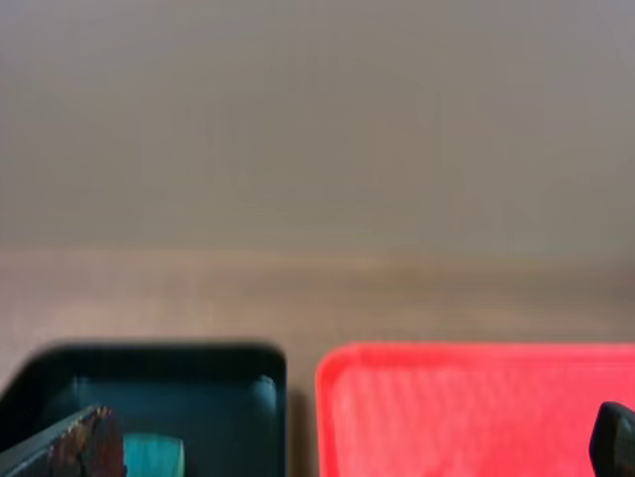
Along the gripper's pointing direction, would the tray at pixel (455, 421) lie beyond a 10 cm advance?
Yes
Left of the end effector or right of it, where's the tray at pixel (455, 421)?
Right, no doubt.
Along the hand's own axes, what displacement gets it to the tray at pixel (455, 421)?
Go 7.6 cm right, 20.2 cm down and 20.8 cm forward.
